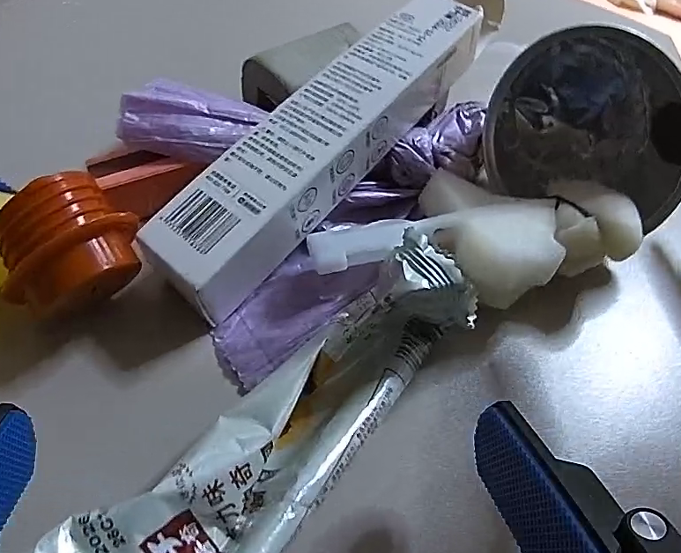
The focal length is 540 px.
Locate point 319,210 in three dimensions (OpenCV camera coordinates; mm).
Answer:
(-6, -20, 163)

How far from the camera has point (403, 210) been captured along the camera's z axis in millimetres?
185

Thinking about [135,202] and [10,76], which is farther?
[10,76]

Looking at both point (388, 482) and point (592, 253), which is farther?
point (592, 253)

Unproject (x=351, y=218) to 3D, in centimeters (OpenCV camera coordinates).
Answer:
(0.4, -1.9, 18.4)

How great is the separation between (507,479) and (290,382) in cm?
5.7

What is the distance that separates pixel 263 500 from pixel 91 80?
221 mm

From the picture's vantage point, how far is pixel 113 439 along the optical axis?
13.0cm

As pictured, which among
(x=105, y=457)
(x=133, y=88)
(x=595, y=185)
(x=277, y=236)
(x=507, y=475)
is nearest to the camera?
(x=507, y=475)

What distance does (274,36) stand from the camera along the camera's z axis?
275mm

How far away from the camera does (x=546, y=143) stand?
0.561ft

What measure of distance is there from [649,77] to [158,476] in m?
0.19

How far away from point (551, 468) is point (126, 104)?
15.9 cm

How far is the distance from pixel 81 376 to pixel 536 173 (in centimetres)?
15.8

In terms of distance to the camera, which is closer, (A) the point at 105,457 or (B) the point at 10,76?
(A) the point at 105,457

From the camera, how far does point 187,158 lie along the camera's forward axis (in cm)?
17.0

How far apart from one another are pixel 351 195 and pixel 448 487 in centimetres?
9.7

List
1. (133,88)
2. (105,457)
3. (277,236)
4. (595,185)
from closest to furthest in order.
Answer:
(105,457), (277,236), (595,185), (133,88)

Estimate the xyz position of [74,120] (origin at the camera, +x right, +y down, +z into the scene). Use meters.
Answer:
(-0.118, -0.071, 0.217)

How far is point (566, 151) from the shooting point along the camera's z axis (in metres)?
0.17

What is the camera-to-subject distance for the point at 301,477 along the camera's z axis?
119 millimetres

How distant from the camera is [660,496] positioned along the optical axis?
0.438 feet

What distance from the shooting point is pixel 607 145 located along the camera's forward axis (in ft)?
0.55
